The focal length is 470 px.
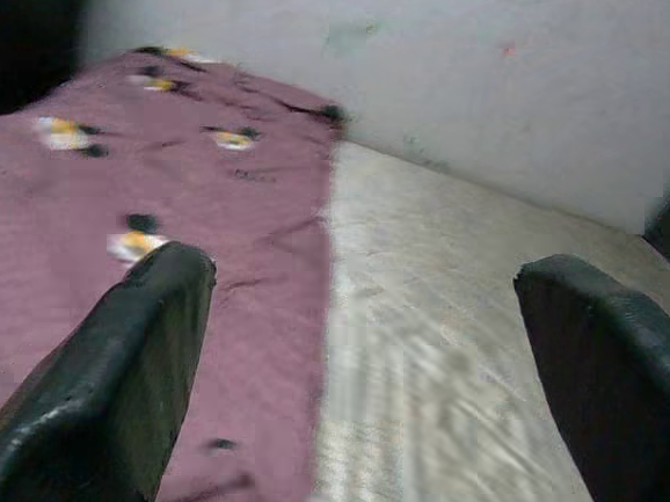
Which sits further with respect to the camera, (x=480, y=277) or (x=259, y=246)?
(x=480, y=277)

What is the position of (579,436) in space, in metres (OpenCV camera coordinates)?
(0.042, 0.032, 0.083)

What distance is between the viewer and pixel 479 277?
0.934 m

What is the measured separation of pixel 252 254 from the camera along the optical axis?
707 mm

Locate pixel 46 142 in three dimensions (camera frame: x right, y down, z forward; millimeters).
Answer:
(-482, -182, 784)

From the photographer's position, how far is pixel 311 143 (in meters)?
1.129

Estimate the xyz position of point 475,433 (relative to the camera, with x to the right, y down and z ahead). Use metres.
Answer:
(0.174, 0.225, 0.589)

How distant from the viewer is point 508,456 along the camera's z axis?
574 millimetres

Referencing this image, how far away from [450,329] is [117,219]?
0.529 metres

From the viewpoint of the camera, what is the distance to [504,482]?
0.540m

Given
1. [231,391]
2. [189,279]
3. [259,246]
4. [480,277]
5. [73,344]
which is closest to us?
[73,344]

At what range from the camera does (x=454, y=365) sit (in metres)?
0.684

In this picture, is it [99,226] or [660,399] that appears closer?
[660,399]

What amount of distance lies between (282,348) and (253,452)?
0.143 metres

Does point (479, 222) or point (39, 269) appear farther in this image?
point (479, 222)

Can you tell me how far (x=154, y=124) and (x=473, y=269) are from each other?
27.75 inches

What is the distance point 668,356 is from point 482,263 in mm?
961

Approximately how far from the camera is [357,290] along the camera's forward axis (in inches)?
29.86

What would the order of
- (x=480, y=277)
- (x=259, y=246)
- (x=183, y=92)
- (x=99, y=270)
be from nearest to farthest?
1. (x=99, y=270)
2. (x=259, y=246)
3. (x=480, y=277)
4. (x=183, y=92)

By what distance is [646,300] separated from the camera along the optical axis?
2.87 inches

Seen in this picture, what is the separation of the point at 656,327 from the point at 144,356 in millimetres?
72

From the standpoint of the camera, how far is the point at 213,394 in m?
0.481

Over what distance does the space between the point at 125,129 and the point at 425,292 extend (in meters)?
0.642
